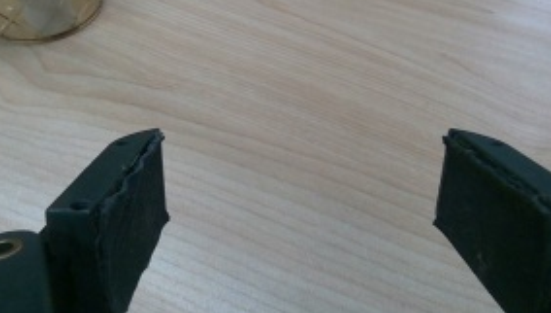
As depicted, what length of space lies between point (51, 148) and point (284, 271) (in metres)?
0.116

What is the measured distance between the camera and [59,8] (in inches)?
8.34

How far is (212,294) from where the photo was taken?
157 mm

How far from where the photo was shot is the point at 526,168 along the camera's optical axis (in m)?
0.081

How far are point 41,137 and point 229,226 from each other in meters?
0.097

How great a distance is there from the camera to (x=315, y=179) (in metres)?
0.188

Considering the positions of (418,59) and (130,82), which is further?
(418,59)

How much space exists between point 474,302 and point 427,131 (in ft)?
0.264

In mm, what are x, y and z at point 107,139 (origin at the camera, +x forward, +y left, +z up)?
(190, 77, 8)

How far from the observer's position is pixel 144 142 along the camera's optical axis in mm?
91

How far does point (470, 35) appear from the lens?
252 millimetres

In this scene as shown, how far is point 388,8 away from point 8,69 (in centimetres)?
22.0

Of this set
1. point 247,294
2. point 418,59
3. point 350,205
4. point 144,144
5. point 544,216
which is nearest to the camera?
point 544,216

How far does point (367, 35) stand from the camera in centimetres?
24.5

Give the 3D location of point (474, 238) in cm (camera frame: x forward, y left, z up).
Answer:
(9.0, -4.2, -1.7)

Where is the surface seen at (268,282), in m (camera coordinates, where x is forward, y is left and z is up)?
(0.161, 0.003, -0.047)

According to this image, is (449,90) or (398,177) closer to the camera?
(398,177)

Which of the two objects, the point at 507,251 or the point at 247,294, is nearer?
the point at 507,251

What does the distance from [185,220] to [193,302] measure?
0.106 ft

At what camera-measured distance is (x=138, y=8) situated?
0.243 meters

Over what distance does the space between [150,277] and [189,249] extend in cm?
1.7

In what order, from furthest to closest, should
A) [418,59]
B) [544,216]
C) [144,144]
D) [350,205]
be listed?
[418,59]
[350,205]
[144,144]
[544,216]

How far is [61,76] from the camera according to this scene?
0.209 metres
